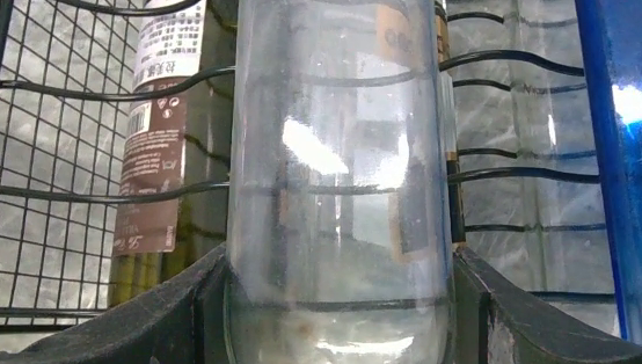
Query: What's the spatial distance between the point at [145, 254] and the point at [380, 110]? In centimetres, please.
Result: 13.3 cm
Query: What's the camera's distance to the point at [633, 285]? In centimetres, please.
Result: 10.6 cm
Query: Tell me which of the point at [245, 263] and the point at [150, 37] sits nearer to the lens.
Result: The point at [245, 263]
